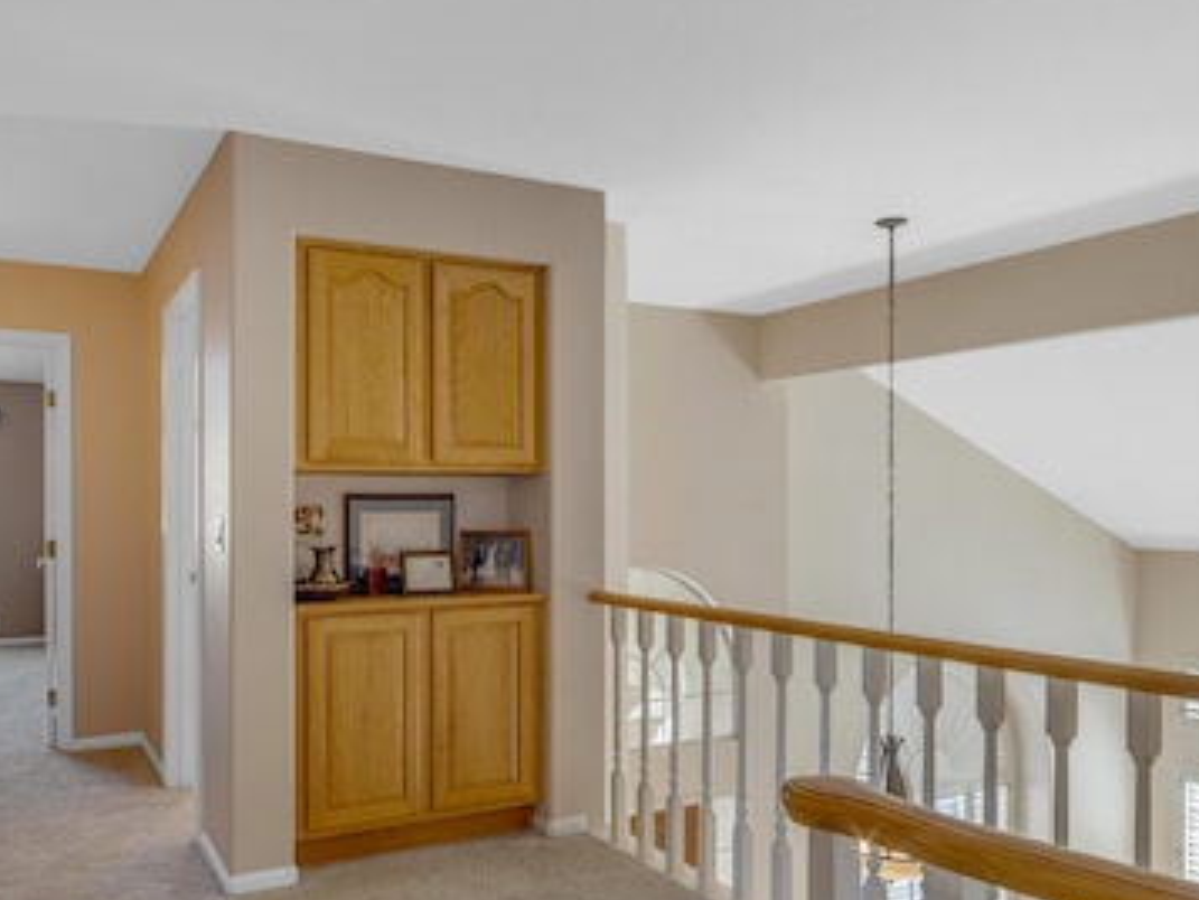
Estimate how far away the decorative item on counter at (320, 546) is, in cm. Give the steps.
Endpoints: (318, 504), (321, 599)
True size ≈ 33.2 cm
Size in the image = sqrt((321 - 318)^2 + (599 - 504)^2) = 95 px
Focal length ≈ 990 px
Distance from the camera = focal length * true size / size in the image = 990 * 33.2 / 95 = 346.0 cm
